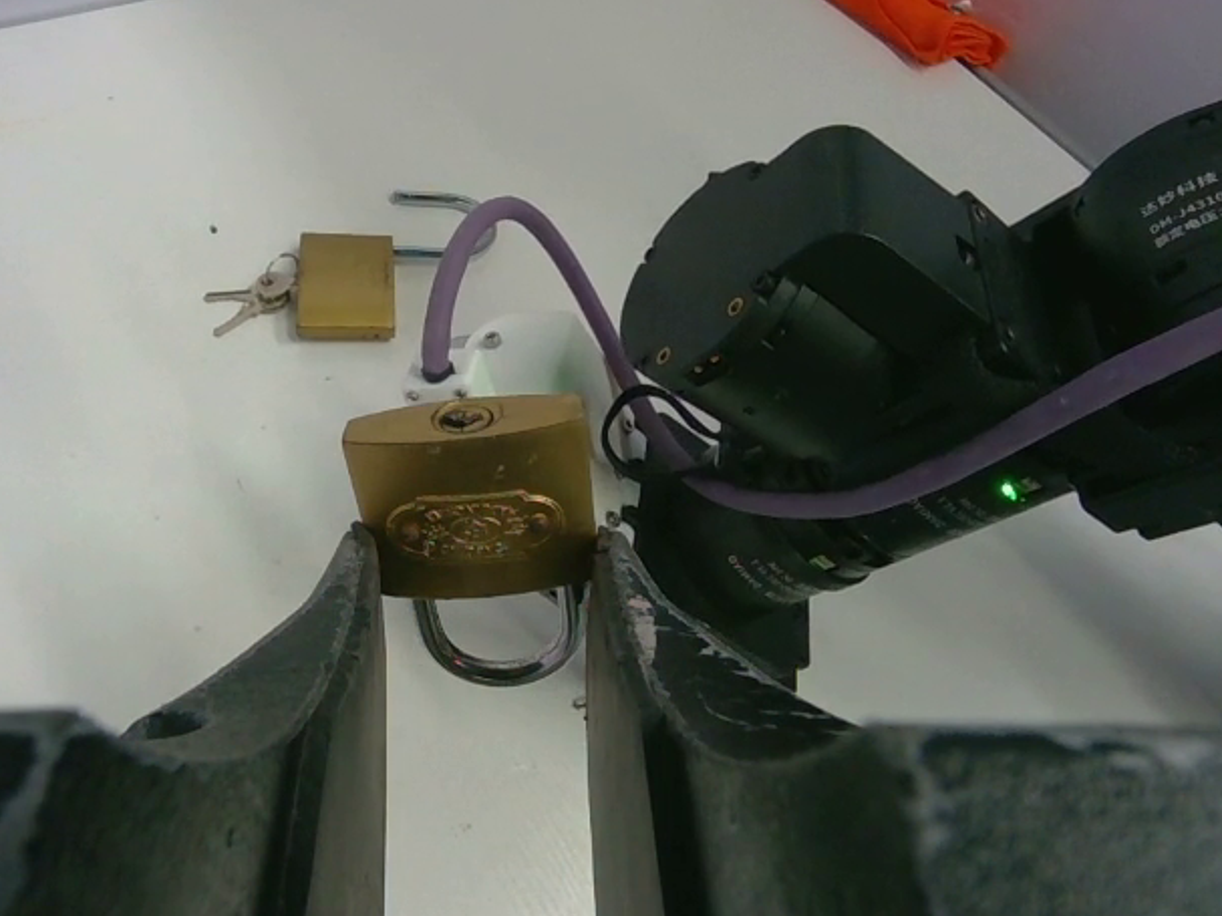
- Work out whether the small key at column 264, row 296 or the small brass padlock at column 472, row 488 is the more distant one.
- The small key
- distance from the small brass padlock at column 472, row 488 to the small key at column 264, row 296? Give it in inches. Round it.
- 14 in
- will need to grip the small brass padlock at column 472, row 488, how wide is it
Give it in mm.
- 36 mm
